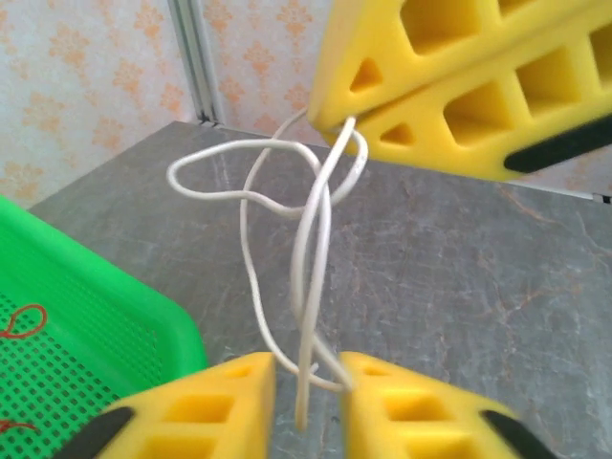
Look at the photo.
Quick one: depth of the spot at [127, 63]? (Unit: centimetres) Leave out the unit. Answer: 57.0
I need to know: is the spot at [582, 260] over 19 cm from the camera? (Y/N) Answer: Y
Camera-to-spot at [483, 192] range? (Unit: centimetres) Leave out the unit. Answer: 45.8
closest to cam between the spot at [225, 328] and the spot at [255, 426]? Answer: spot at [255, 426]
